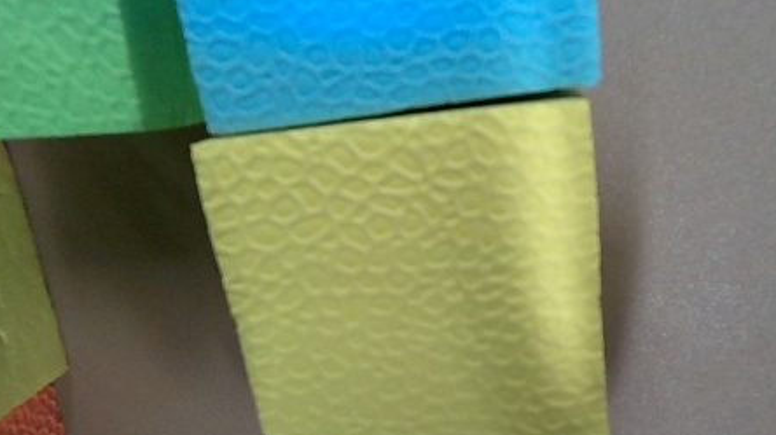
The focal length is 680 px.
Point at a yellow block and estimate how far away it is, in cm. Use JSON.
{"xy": [408, 257], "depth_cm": 10.4}
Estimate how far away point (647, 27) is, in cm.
14.5
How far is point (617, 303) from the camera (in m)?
0.166
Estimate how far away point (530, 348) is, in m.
0.107
